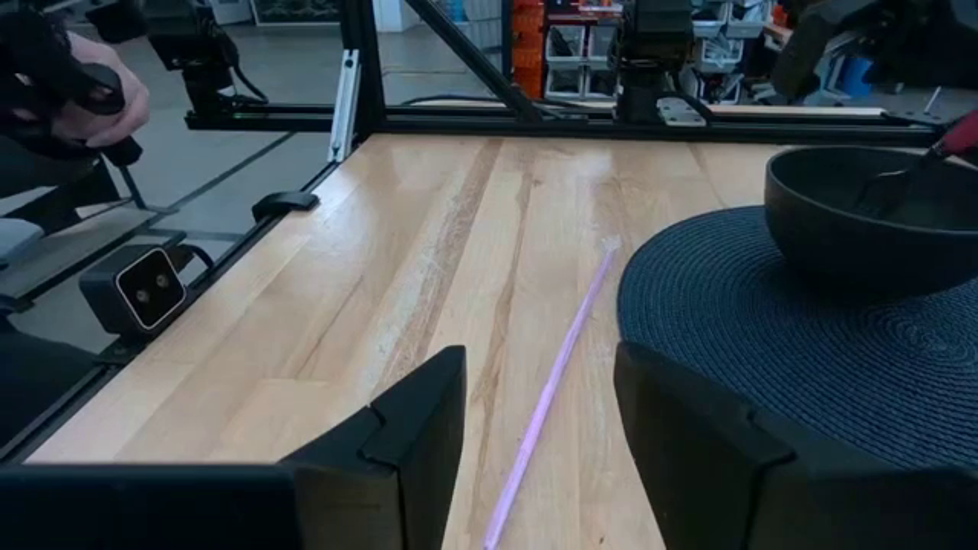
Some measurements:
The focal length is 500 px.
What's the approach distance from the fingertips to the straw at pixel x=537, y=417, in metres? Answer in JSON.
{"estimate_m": 0.129}

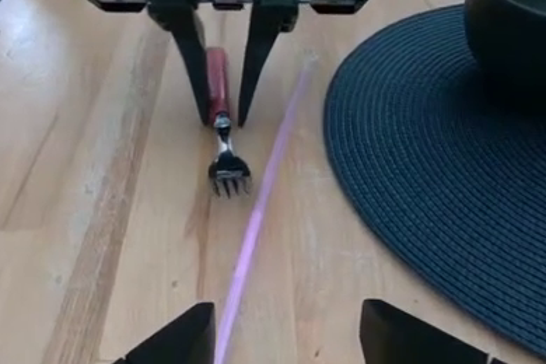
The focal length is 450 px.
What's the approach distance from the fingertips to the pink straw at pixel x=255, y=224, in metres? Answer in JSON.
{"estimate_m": 0.153}

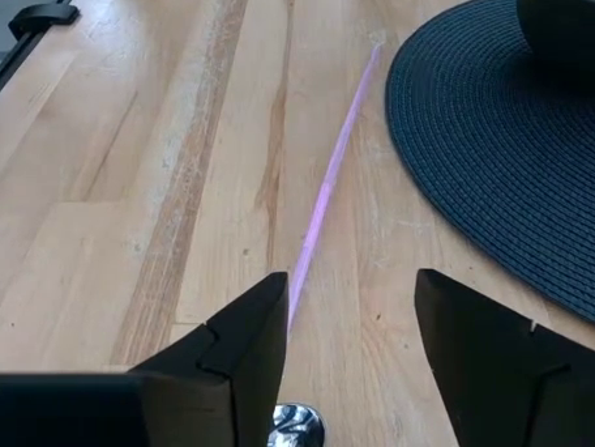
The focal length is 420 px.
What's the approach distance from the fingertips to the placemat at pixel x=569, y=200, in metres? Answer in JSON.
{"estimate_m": 0.142}

